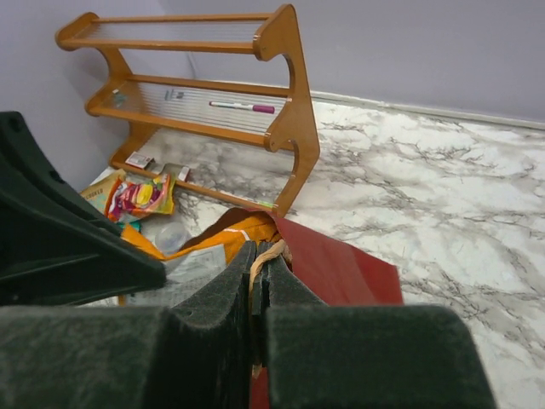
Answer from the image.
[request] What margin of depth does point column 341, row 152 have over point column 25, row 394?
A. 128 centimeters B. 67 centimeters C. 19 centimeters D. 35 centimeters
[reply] B.
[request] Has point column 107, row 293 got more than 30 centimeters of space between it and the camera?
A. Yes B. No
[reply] B.
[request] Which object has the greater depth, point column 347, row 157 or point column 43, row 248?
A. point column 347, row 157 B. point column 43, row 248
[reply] A.
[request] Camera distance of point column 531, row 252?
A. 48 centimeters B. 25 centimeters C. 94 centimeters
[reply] A.
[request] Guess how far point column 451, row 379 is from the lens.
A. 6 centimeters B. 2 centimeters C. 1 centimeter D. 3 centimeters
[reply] D.
